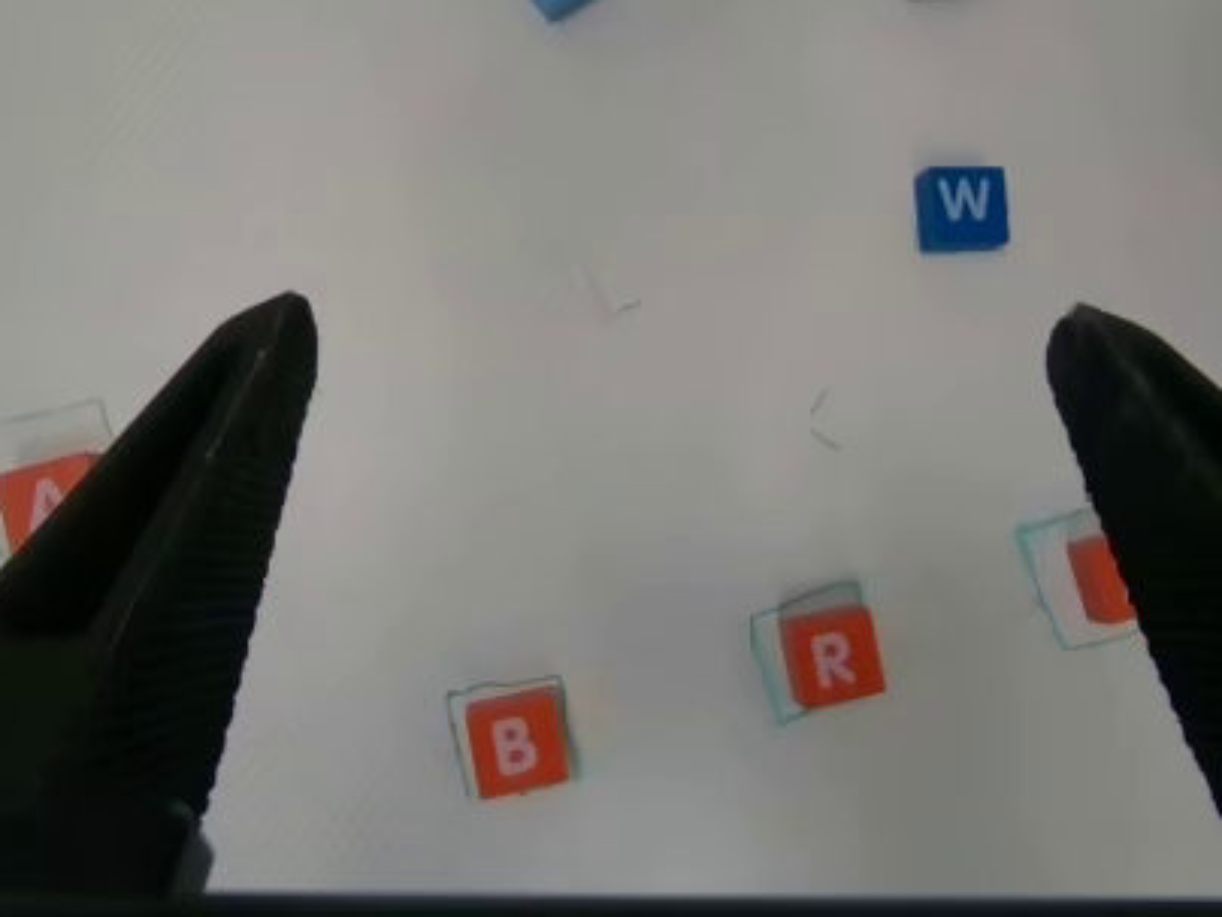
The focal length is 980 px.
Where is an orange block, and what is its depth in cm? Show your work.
Position in the image: (836, 670)
Edges: (789, 664), (878, 646)
Span in the image = sqrt((878 - 789)**2 + (664 - 646)**2) = 91 px
Real span ~ 3.2 cm
Depth = focal length * real span / span in the image = 980 * 3.2 / 91 = 34.5 cm
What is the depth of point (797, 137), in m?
0.37
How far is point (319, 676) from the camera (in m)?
0.33
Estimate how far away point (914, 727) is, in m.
0.35
